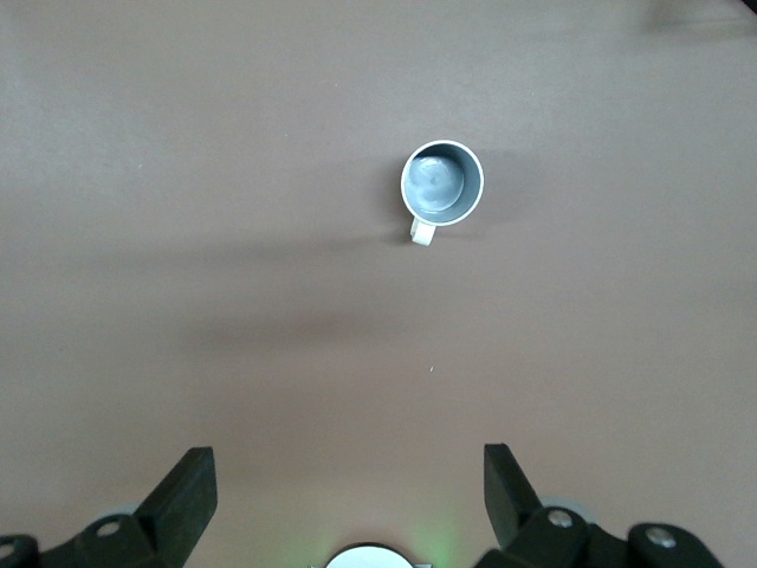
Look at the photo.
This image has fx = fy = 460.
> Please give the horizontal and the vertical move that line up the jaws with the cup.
87 mm right, 146 mm up.
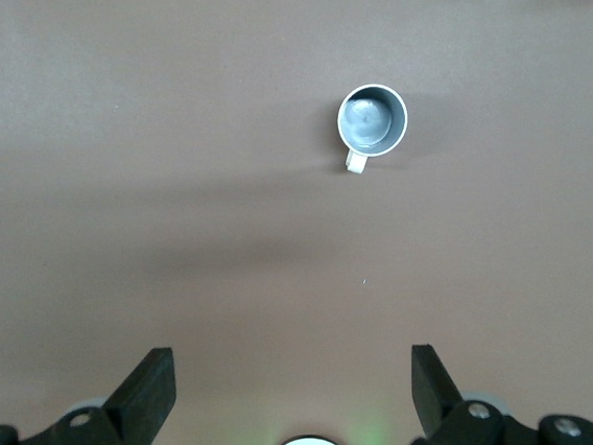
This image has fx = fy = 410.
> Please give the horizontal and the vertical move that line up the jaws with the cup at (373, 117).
87 mm right, 135 mm up.
